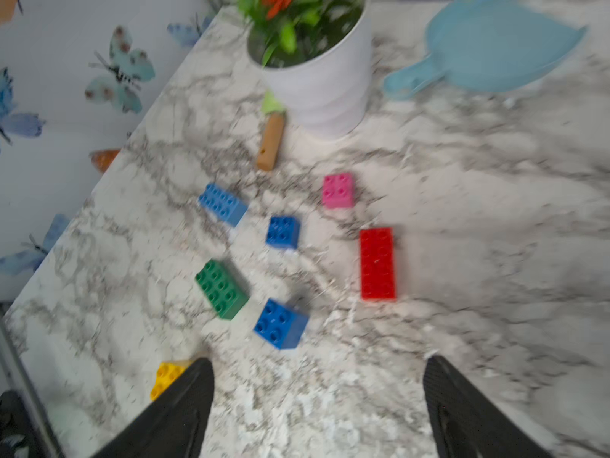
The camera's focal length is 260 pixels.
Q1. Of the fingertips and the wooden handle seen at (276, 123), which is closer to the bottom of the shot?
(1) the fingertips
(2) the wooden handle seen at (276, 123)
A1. (1) the fingertips

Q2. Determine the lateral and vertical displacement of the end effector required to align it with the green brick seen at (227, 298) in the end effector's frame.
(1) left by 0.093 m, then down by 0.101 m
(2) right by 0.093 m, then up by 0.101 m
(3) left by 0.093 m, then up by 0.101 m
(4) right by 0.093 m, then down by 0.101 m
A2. (1) left by 0.093 m, then down by 0.101 m

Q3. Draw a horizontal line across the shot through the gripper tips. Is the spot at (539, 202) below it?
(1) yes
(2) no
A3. (2) no

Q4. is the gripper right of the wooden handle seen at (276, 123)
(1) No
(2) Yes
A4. (2) Yes

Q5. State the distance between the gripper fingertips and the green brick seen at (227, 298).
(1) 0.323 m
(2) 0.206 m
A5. (2) 0.206 m

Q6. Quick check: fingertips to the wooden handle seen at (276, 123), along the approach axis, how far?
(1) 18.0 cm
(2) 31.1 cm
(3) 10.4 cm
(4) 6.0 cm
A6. (2) 31.1 cm

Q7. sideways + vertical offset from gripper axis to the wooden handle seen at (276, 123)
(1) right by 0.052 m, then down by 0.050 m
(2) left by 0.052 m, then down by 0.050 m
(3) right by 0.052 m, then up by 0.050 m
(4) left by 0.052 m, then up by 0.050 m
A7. (4) left by 0.052 m, then up by 0.050 m

